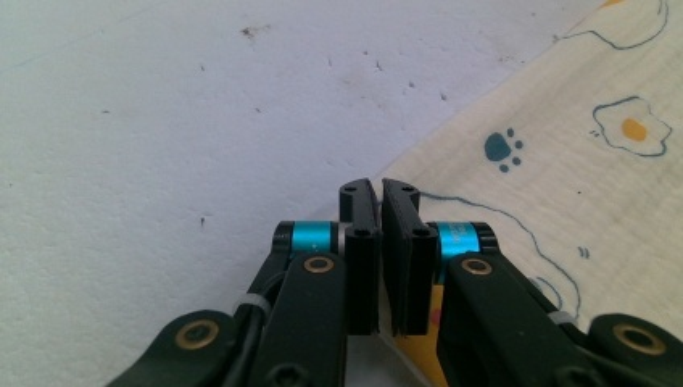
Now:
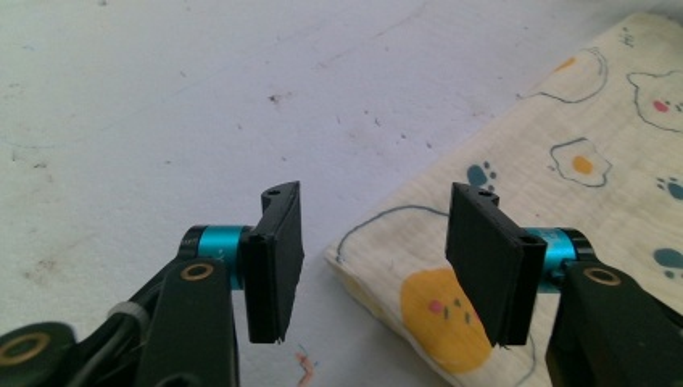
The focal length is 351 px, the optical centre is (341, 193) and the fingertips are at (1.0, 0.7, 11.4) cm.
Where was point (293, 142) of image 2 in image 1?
[271, 89]
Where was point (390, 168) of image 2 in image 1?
[394, 125]
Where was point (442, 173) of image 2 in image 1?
[455, 143]
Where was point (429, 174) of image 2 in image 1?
[440, 143]
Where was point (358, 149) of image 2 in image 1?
[354, 99]
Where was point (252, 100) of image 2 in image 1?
[219, 33]
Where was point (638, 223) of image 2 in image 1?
out of view
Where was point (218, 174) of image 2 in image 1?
[171, 129]
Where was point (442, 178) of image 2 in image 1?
[454, 150]
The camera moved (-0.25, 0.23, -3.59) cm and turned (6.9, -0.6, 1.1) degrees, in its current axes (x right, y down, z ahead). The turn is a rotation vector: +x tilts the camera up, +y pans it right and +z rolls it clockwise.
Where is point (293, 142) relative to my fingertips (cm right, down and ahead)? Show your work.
Match in image 1: (271, 89)
Lens distortion: small
With the camera's turn undone = (271, 89) rotated by (-6.9, 0.6, -1.1) degrees = (275, 135)
Shift in x = 275 - 293 = -18 px
Pixels from centre = 275 - 341 = -66 px
Depth = (focal length * move right - pixels from centre * move ahead) / shift = (351 * (-0.25) - (-66) * (-3.59)) / (-18) = (-87.75 - 236.94) / (-18) = -324.69 / (-18) = 18.0 cm
Right of the camera = (x - centre x) * depth / focal length = (293 - 341) * 18.0 / 351 = -2.5 cm
Down from the camera = (y - centre y) * depth / focal length = (142 - 193) * 18.0 / 351 = -2.6 cm
From the fingertips = (right, down, depth) - fingertips = (-2.5, -2.6, 18.0) - (1.0, 0.7, 11.4) = (-3.5, -3.3, 6.6) cm
Is that point where the fingertips would close? no
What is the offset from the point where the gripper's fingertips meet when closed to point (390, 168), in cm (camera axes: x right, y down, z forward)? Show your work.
Match in image 1: (394, 125)
Lens distortion: small
With the camera's turn undone = (394, 125) rotated by (-6.9, 0.6, -1.1) degrees = (396, 167)
Shift in x = 396 - 390 = 6 px, too small to triangulate
Depth by eye: about 17.4 cm
Right of the camera = (x - centre x) * depth / focal length = (390 - 341) * 17.4 / 351 = 2.4 cm
Down from the camera = (y - centre y) * depth / focal length = (168 - 193) * 17.4 / 351 = -1.2 cm
From the fingertips = (right, down, depth) - fingertips = (2.4, -1.2, 17.4) - (1.0, 0.7, 11.4) = (1.4, -1.9, 6.0) cm
Is that point where the fingertips would close? no
